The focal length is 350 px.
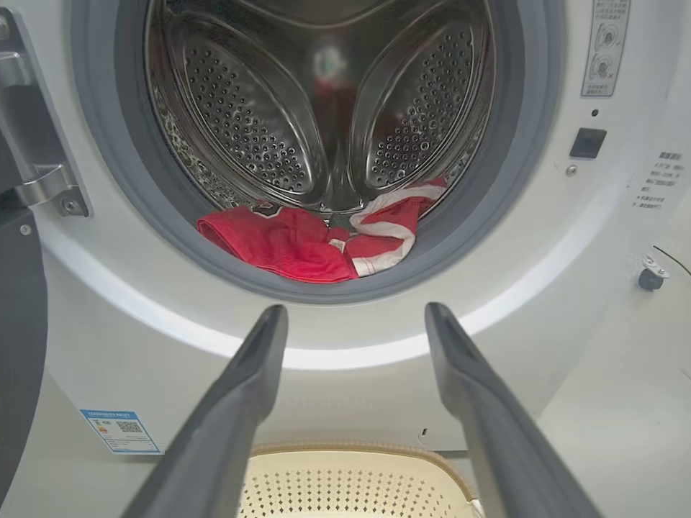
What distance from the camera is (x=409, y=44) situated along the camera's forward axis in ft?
1.427

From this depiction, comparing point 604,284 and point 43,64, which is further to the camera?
point 604,284

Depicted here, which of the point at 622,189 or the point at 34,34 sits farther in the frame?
the point at 622,189

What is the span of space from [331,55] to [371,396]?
41.5cm

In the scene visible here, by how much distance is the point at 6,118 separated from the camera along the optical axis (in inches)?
7.47

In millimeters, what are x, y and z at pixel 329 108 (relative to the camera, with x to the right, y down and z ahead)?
(-23, -210, 490)

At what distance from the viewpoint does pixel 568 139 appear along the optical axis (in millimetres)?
238

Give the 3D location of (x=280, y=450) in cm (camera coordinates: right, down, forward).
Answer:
(-6.5, 19.4, 35.2)

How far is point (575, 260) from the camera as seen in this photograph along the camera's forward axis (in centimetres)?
27.7

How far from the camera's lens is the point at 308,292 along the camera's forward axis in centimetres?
30.7

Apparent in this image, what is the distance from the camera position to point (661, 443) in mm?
518

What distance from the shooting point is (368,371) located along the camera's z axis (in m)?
0.346

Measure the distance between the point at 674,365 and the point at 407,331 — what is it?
0.676m

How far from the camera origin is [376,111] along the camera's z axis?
49.0cm

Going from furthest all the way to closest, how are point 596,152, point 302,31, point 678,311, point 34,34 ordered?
point 678,311 > point 302,31 > point 596,152 > point 34,34

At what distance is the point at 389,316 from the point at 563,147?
0.645ft

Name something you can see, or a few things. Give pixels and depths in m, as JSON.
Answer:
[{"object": "steel drum", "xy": [332, 144], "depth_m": 0.522}]
